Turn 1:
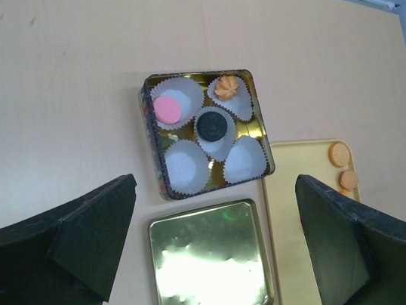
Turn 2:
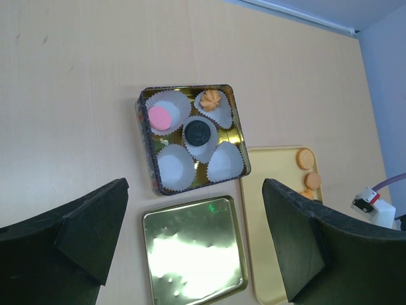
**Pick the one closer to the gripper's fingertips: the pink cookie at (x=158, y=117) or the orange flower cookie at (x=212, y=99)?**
pink cookie

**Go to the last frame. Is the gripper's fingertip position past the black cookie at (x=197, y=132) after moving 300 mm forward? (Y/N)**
Y

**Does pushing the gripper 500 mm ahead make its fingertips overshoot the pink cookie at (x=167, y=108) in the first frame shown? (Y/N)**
Y

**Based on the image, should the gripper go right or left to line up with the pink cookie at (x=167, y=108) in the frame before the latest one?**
left

